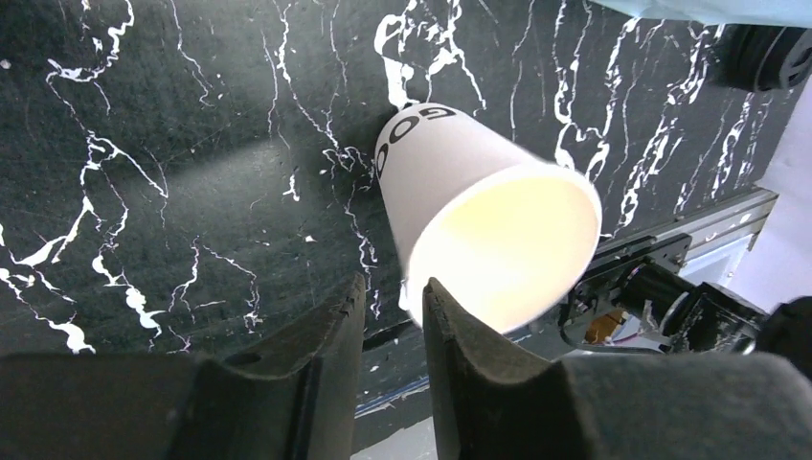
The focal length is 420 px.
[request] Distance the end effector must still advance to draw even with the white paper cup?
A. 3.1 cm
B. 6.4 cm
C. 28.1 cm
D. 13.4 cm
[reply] B
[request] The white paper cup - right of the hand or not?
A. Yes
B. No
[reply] A
